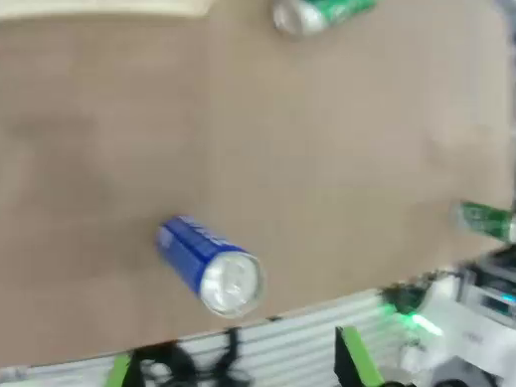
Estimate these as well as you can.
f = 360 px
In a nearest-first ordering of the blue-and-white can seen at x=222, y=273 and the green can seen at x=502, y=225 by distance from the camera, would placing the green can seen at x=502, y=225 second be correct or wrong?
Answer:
Correct.
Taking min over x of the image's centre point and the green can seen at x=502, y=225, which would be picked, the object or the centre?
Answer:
The centre.
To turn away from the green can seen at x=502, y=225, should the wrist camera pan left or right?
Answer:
Left.
